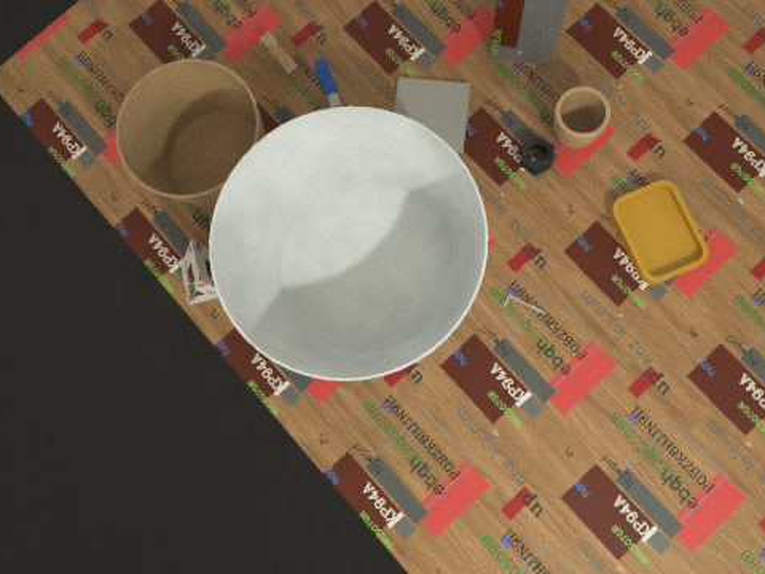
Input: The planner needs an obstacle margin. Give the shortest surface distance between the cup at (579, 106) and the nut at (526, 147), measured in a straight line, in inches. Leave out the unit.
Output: 0.3
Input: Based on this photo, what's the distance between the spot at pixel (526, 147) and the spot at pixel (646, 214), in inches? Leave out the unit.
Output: 5.5
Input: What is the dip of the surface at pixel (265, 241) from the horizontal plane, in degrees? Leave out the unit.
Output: 70
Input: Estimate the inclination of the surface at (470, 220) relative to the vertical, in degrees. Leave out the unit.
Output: 12
